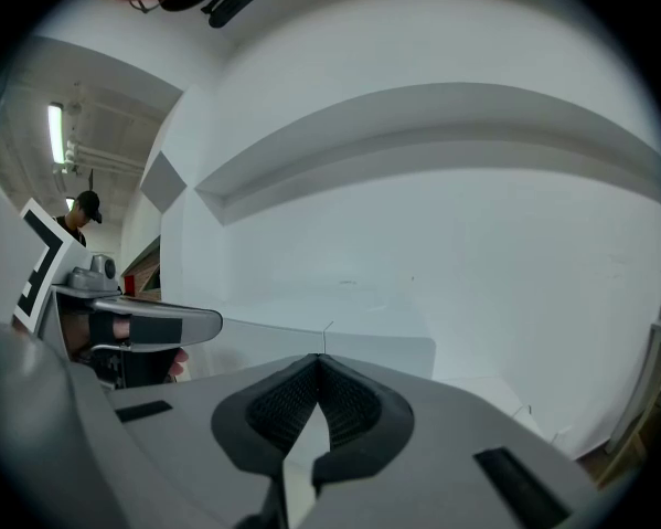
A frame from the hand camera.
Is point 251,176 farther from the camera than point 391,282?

Yes.

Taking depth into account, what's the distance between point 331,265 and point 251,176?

Close to 49.0 cm.

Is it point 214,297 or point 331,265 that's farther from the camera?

Point 214,297 is deeper.

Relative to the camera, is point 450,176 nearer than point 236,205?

Yes.

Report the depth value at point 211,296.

Looks like 61.3 cm.

